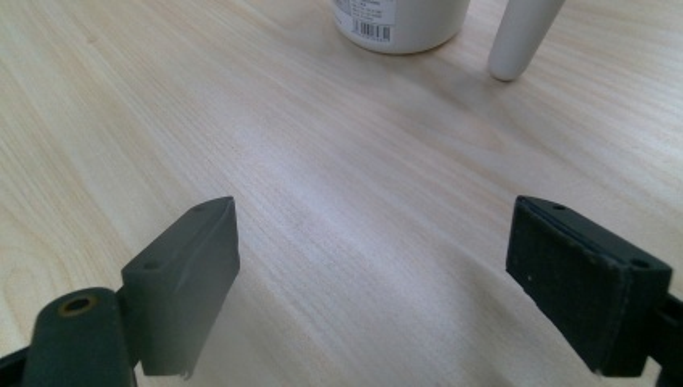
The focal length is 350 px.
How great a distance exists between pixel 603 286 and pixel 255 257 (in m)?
0.100

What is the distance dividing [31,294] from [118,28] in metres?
0.156

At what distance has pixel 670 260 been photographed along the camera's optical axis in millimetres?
119

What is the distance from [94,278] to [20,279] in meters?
0.027

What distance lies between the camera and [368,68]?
17.1cm

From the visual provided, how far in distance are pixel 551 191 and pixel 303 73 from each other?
121 mm

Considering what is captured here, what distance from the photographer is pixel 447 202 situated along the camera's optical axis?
133 millimetres

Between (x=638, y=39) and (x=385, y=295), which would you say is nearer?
(x=385, y=295)

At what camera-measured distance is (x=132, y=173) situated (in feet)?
0.479

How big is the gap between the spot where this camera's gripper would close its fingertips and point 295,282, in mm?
35

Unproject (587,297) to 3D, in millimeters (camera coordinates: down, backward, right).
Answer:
(21, -68, 48)

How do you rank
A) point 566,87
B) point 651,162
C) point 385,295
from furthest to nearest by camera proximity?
point 566,87 → point 651,162 → point 385,295

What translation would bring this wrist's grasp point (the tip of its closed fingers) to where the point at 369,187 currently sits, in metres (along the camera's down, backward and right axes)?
(-0.009, -0.025, 0.002)

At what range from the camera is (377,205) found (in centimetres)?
13.3

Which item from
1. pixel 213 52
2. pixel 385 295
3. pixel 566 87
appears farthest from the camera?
pixel 213 52

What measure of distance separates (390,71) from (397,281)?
0.336 ft

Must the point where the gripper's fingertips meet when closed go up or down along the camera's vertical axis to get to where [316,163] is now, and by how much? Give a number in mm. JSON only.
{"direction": "up", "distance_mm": 19}

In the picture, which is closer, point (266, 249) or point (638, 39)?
point (266, 249)

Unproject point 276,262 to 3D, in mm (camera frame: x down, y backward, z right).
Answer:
(24, -124, -23)

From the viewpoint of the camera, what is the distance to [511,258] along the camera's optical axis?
0.340 feet

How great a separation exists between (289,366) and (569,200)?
0.116 meters

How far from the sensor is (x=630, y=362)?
0.065m

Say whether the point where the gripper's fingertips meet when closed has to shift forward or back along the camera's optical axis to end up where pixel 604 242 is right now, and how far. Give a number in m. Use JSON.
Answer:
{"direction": "back", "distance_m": 0.044}

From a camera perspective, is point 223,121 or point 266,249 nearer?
point 266,249

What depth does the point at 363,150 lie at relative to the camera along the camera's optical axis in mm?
146

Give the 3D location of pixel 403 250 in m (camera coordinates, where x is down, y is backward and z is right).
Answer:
(0.020, -0.124, 0.022)

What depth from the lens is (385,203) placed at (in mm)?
133
